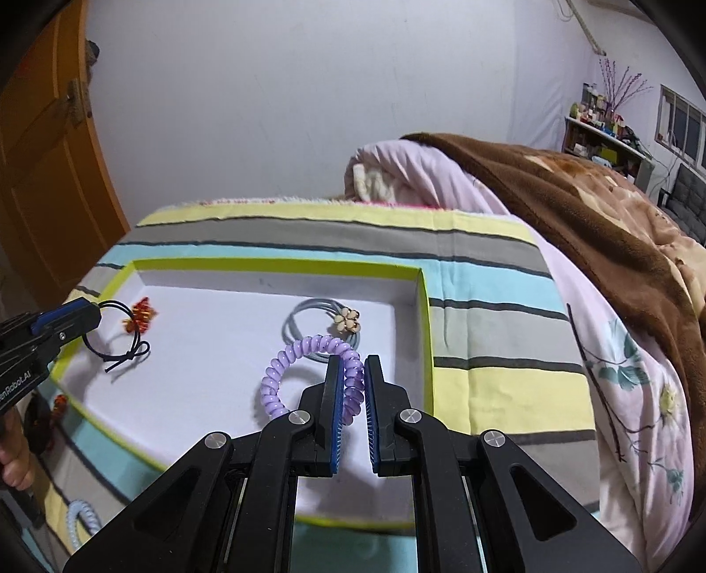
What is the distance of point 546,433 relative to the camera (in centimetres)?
11.1

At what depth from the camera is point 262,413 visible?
13.9 centimetres

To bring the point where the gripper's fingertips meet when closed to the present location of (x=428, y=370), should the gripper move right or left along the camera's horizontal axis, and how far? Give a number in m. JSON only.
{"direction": "right", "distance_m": 0.037}

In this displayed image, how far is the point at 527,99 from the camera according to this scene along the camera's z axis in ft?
3.529

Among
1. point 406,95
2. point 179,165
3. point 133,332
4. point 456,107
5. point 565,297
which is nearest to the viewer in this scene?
point 133,332

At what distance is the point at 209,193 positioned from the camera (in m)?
1.058

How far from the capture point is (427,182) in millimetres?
424

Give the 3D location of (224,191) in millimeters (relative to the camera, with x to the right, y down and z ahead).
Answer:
(-572, -475, 1079)

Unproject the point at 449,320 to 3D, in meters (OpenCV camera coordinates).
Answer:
(0.069, 0.017, 0.181)

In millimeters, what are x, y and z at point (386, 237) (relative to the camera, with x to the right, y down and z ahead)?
(35, -56, 256)

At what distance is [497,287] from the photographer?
197 mm

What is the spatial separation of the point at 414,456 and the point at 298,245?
0.725ft

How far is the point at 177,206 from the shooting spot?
36.7 centimetres

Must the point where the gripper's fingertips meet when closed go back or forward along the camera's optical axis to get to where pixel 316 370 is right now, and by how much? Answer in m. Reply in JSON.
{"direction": "forward", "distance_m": 0.029}

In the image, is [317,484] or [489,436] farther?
[317,484]

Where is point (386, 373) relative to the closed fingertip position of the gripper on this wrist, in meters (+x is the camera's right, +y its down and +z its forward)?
(0.020, 0.010, 0.026)

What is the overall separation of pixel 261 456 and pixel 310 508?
73mm

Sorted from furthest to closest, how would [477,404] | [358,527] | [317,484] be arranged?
1. [477,404]
2. [317,484]
3. [358,527]

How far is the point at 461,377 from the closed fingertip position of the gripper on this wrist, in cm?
6.9

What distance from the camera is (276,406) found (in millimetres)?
119

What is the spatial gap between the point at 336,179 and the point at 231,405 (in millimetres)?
1230

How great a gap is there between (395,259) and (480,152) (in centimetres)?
41.1

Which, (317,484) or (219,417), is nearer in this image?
(317,484)

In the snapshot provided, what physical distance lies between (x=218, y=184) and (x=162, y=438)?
1198 millimetres

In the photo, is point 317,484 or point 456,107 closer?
point 317,484

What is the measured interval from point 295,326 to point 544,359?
174mm

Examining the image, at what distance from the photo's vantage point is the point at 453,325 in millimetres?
177
